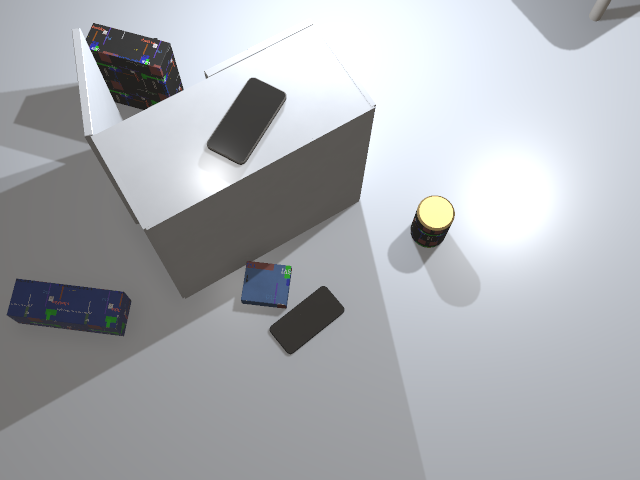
(1) Say the depth of the phone located at (306, 319). [metres] Number only.
Solution: 1.52
(2) Compute the depth of point (193, 268) in camera coordinates. [metres] Number only.
Solution: 1.42
(3) The phone located at (306, 319) to point (82, 299), how far? [metres] Number only.
Solution: 0.43
(4) depth from camera for the box located at (69, 307)
[metres] Number only.
Solution: 1.46
(5) Find which of point (169, 178) and point (82, 299) lies farther from the camera.
Solution: point (82, 299)
(6) Check: point (437, 156) nearer than 1 m to camera? Answer yes or no.
Solution: No.
